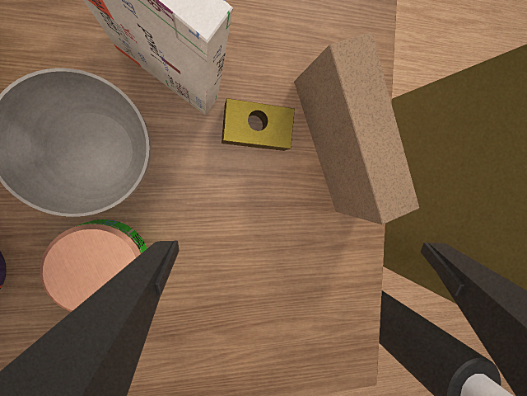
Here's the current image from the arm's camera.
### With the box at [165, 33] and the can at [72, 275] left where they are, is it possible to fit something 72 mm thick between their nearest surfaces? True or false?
True.

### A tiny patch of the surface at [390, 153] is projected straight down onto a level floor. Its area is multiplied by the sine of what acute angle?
90 degrees.

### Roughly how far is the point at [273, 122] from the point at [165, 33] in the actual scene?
143 mm.

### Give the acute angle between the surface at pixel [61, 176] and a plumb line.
50 degrees.

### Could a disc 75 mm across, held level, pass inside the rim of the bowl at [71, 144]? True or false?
True.

